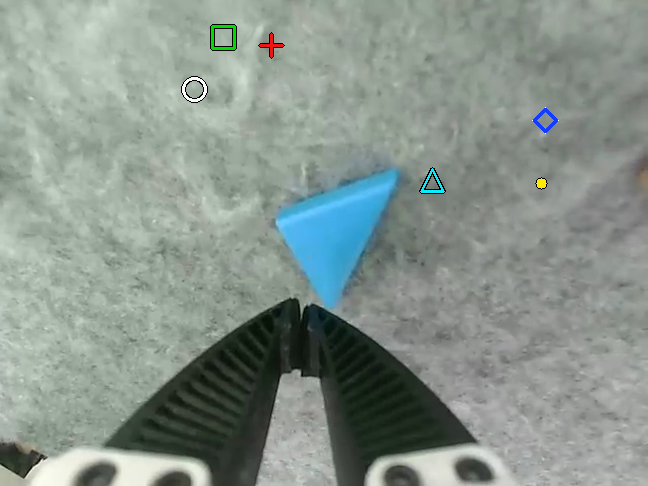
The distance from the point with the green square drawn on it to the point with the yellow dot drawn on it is 8.7 cm.
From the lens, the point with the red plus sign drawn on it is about 11.0 cm away.
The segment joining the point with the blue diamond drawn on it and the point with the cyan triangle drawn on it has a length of 2.9 cm.
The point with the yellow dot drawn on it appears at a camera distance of 11.7 cm.
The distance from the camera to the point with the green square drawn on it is 11.1 cm.
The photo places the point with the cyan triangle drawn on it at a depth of 12.2 cm.
